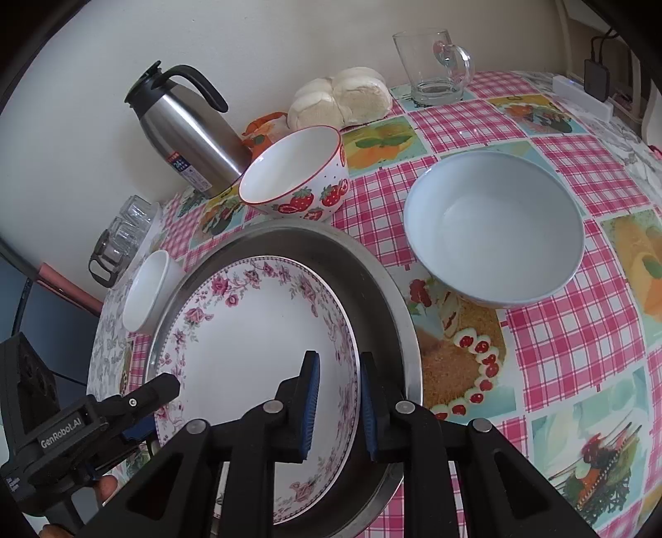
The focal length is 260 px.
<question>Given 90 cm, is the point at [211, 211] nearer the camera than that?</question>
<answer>yes</answer>
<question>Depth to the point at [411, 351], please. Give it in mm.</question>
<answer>That's 104 mm.</answer>
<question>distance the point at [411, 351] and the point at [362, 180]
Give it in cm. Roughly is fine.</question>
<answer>Roughly 21 cm in a straight line.</answer>
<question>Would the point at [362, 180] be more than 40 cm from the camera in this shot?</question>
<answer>no</answer>
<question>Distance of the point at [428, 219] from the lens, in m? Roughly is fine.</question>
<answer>Close to 0.15 m.</answer>
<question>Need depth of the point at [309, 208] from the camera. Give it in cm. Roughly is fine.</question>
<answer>Looks like 21 cm.</answer>
